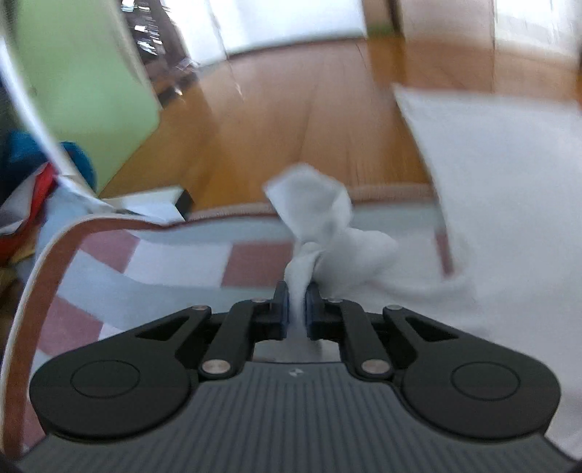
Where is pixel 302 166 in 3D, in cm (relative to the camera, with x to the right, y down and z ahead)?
(0.9, -7.9, 33.8)

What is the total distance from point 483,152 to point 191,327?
36.7 centimetres

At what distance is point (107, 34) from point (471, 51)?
3.825ft

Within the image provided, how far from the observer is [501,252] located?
7.30 inches

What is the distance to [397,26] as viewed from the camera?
0.887 m

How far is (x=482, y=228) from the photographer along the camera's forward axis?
0.206 m

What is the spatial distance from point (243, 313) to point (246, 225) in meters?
0.196

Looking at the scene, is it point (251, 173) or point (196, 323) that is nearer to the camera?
point (196, 323)

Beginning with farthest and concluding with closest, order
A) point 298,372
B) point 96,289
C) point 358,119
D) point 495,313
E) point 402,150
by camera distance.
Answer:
point 358,119 > point 402,150 > point 96,289 > point 495,313 > point 298,372

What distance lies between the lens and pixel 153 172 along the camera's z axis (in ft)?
1.433

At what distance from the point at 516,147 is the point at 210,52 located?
1506 millimetres

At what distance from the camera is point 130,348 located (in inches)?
2.49

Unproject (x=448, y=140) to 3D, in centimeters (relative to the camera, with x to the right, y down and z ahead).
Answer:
(20.4, -11.7, 30.8)

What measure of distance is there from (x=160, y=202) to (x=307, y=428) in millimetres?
292

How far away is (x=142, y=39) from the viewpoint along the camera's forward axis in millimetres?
1272

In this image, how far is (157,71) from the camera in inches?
56.01

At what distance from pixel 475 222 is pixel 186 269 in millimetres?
288

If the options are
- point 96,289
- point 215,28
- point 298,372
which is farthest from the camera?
point 215,28

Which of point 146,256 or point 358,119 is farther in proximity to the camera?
point 358,119

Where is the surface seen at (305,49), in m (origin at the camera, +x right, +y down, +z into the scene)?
(0.036, -0.681, 0.868)

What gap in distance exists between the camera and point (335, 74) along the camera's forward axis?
1.873 feet

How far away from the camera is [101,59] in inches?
18.61

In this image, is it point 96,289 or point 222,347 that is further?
point 96,289
